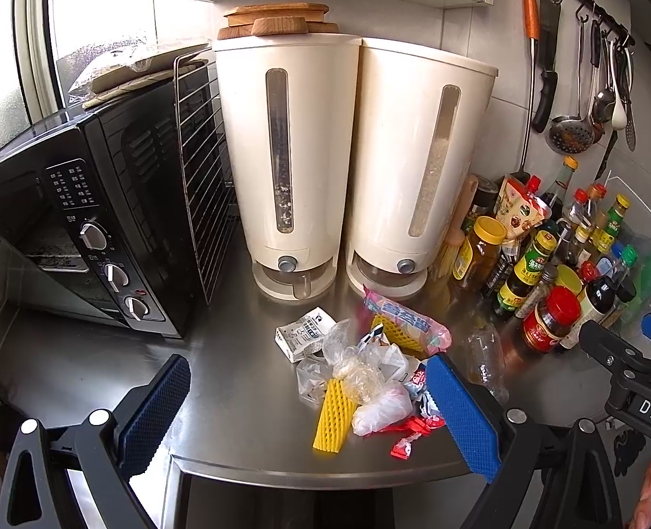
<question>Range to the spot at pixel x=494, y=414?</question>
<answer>6.7 centimeters</answer>
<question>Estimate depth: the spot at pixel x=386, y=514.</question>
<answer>58.9 centimeters</answer>
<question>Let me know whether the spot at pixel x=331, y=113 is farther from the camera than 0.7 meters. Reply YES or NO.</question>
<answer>NO</answer>
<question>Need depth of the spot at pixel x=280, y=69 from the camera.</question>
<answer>22.5 centimeters</answer>
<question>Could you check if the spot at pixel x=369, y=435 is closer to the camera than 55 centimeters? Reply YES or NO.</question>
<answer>YES</answer>
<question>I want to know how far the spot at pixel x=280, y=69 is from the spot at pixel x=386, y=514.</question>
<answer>99.5 centimeters</answer>
